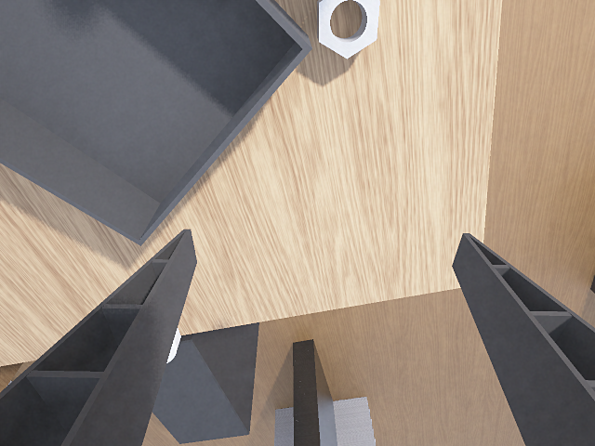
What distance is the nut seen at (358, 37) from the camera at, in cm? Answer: Somewhere near 24.1 cm.
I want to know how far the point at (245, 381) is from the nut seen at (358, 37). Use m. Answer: It comes to 1.381 m.
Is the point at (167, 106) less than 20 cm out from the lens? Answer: Nope
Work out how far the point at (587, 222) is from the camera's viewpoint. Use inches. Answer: Somewhere near 58.6 in.
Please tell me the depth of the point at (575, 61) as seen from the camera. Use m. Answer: About 1.139 m.
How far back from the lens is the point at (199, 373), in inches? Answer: 43.1 in or so.
